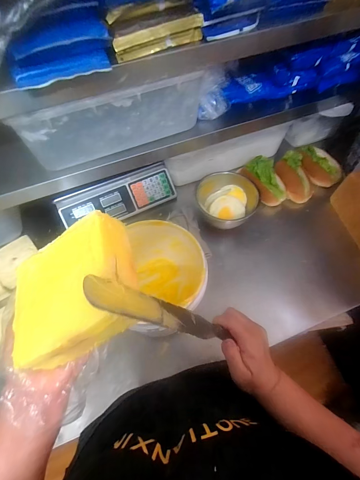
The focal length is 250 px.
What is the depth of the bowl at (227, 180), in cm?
70.4
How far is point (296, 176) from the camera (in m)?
0.746
